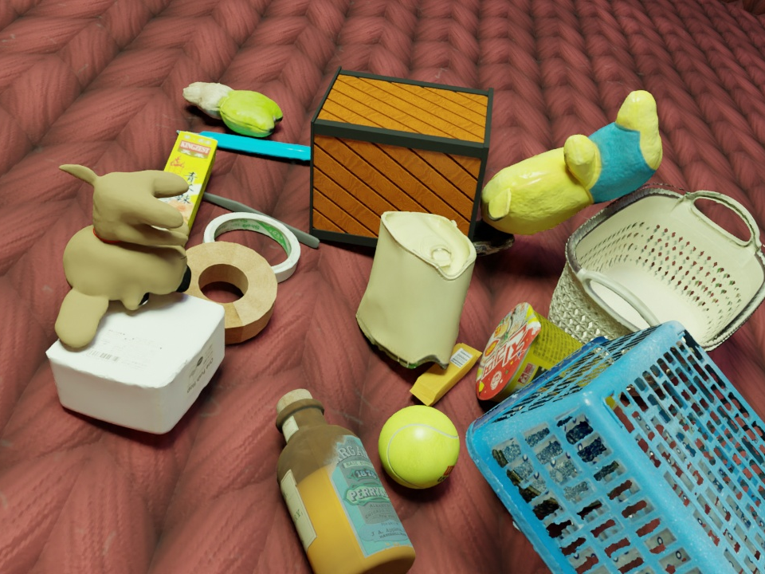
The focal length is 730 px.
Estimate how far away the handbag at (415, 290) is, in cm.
68.0
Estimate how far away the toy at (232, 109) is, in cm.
88.4
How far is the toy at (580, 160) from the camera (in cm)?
78.6
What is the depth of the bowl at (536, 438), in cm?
62.1
